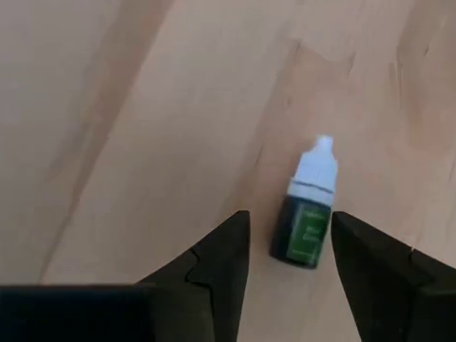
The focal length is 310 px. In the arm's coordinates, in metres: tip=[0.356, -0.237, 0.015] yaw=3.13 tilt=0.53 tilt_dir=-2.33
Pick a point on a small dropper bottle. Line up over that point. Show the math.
Small dropper bottle: at (303, 218)
Where the gripper would land: (288, 226)
Gap right in the image ≈ 0.005 m
Gap up in the image ≈ 0.002 m
Image right, in the arm's axes = (cos(yaw), sin(yaw)) = (cos(3.13), sin(3.13)) = (-1.000, 0.012)
Image up, in the arm's axes = (-sin(yaw), cos(yaw)) = (-0.012, -1.000)
Move = gap right · image right + gap up · image up = 0.005 · (-1.000, 0.012) + 0.002 · (-0.012, -1.000) = (-0.005, -0.002) m
New position = tip + move = (0.356, -0.237) + (-0.005, -0.002) = (0.351, -0.239) m
Length of the move = √((-0.005)² + (-0.002)²) = 0.005 m
Lined up to begin with (within 0.02 m)? 0.005 < 0.02, so yes
